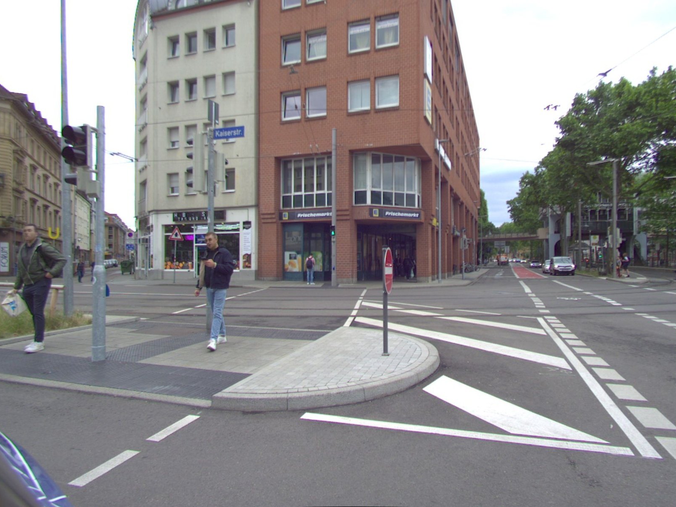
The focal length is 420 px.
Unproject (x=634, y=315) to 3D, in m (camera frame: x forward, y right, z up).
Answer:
(10.17, 7.38, -1.50)

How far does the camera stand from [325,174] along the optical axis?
93.5 ft

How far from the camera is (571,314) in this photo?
404 inches

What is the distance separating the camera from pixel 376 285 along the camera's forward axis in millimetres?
23602

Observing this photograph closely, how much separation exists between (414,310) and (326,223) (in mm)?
14923

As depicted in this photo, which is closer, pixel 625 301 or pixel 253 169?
pixel 625 301

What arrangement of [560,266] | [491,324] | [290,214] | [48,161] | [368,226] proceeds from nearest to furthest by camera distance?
[491,324] → [290,214] → [368,226] → [560,266] → [48,161]

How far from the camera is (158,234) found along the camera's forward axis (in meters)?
28.5

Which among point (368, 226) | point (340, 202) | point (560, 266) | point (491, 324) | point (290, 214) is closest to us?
point (491, 324)

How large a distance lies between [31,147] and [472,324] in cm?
5280

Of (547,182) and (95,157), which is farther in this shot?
(547,182)

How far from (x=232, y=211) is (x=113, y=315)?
51.5ft

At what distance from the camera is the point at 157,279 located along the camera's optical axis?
93.2 ft

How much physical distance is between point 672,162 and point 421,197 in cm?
1954

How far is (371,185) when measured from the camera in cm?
2385

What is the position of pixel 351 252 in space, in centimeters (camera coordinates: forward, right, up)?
(2362, 76, 3)

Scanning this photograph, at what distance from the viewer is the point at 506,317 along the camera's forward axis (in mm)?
9914

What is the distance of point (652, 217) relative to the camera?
58956 millimetres

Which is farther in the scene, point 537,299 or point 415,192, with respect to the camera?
point 415,192

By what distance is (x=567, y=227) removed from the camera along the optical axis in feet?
216

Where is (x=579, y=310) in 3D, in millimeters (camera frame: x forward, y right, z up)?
(11306, 6644, -1523)

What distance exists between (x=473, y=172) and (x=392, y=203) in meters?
41.3

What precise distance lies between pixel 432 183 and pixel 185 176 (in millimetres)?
15832
